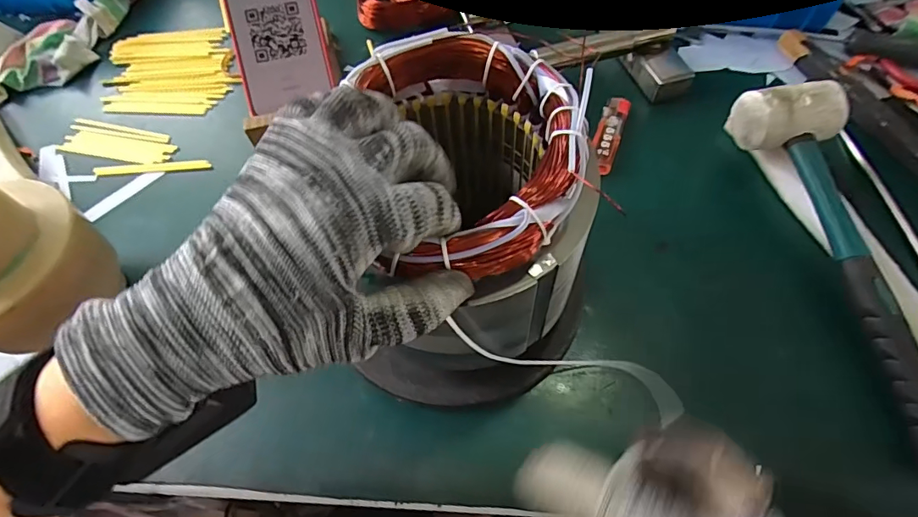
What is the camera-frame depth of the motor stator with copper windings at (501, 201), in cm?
29.5
